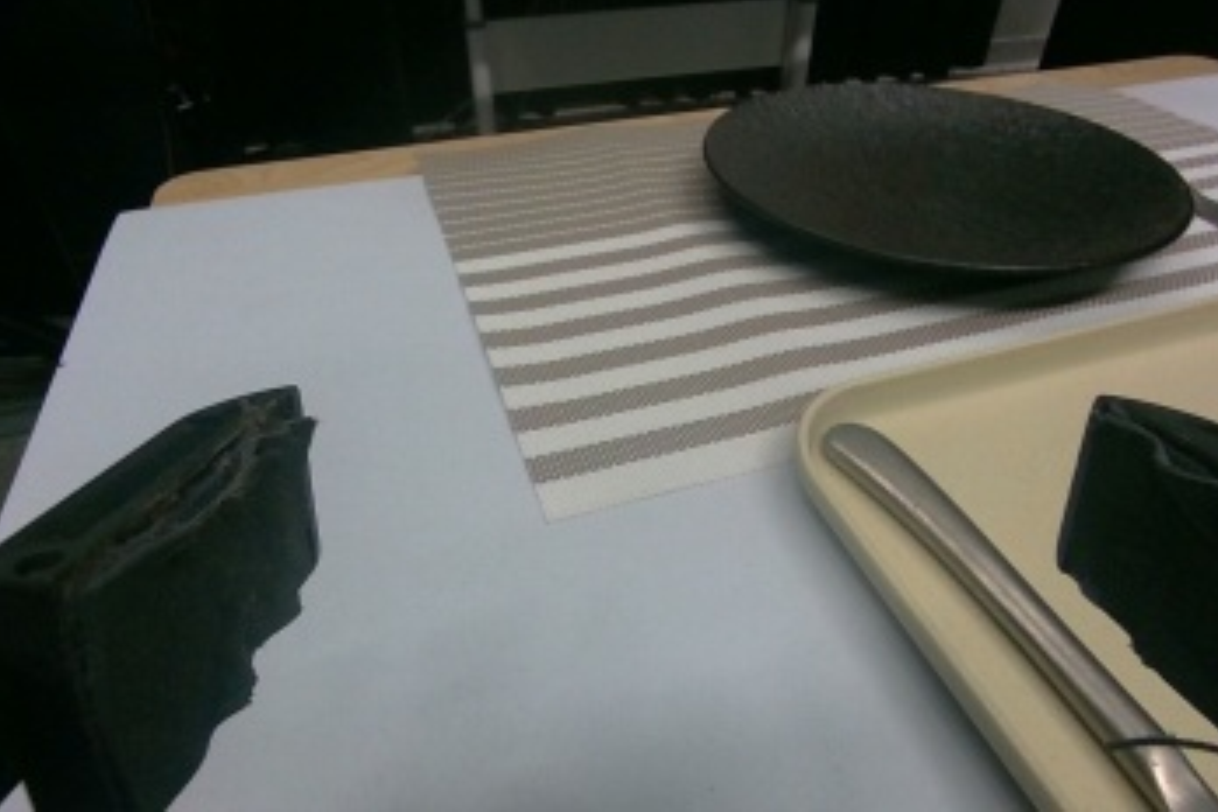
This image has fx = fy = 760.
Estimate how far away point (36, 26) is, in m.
1.046
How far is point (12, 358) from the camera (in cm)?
122.7
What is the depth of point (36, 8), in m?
1.042
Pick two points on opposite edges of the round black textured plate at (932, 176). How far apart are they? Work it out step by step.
Real size ≈ 20.2 cm
Edges: (704, 149), (1190, 210)
Size in pixels = √((1190 - 704)² + (210 - 149)²) = 490 px
